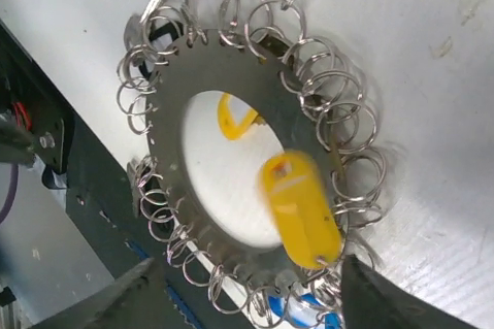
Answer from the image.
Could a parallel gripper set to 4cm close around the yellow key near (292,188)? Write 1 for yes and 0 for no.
1
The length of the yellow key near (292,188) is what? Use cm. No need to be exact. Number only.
5
